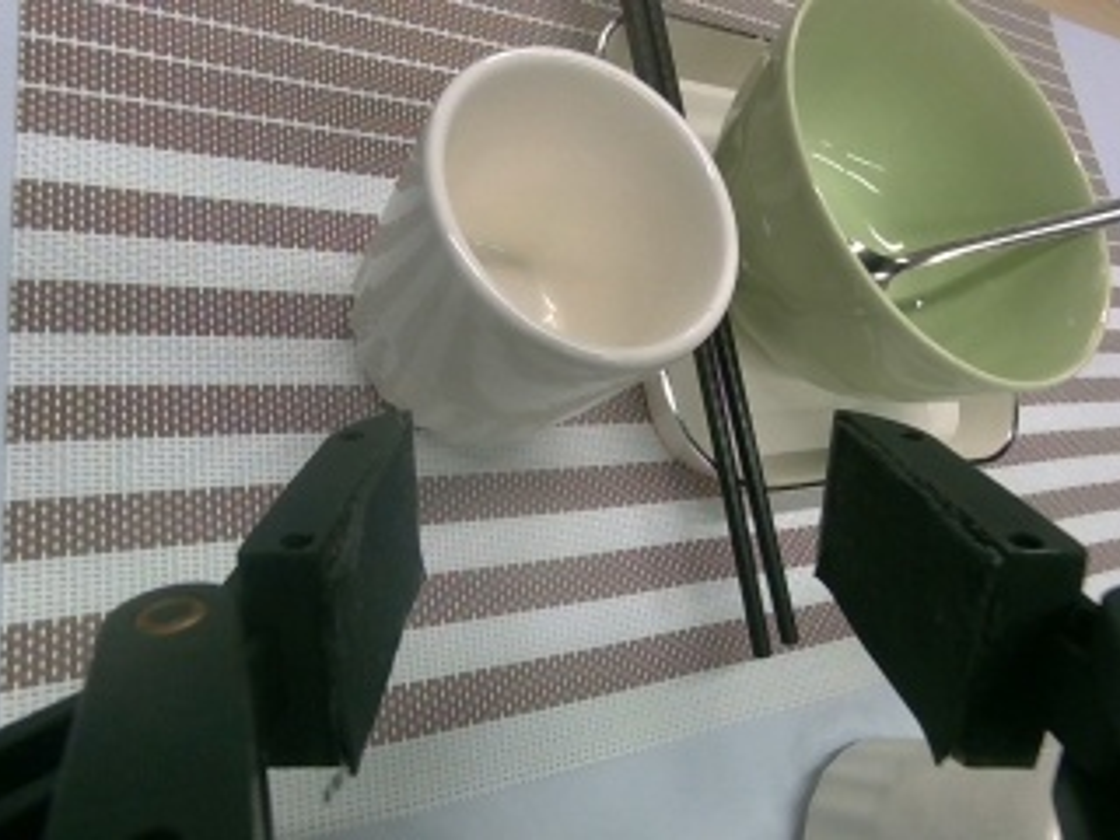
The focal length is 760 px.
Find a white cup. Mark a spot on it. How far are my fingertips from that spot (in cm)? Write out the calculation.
Where the fingertips would meet: at (611, 470), depth ≈ 11.4 cm
White cup: at (547, 274), depth ≈ 19.1 cm
Forward = object depth - fingertip depth = 19.1 - 11.4 = 7.7 cm
Right of the fingertips ≈ -0.9 cm
Down from the fingertips ≈ -4.4 cm
Distance = sqrt(forward^2 + right^2 + down^2) = sqrt(7.7^2 + (-0.9)^2 + (-4.4)^2) = 8.9 cm
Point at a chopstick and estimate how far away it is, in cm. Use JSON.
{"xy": [719, 365], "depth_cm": 20.1}
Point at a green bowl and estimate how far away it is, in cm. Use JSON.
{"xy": [894, 148], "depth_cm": 24.8}
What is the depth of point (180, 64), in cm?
18.0
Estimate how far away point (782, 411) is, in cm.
23.3
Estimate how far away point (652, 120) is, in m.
0.150
